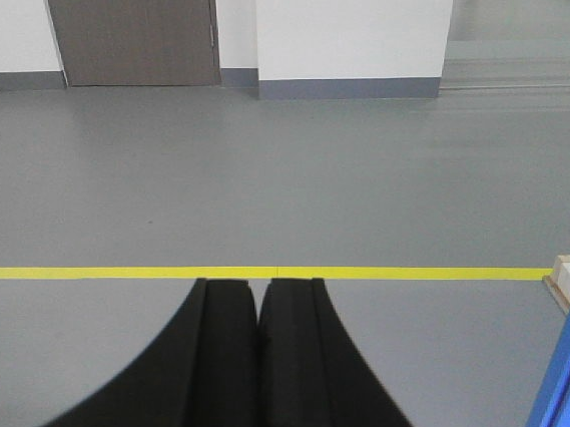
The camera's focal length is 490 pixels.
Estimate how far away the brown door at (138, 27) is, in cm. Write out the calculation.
Physical span ≈ 93.3 cm
Opposite edges: (53, 27), (216, 27)
Span in pixels = 216 − 53 = 163 px
Distance from the camera = focal length × physical span / span in pixels = 490 × 93.3 / 163 = 280.5 cm
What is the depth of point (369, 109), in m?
2.53
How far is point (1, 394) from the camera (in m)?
1.14
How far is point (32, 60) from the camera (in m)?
2.94
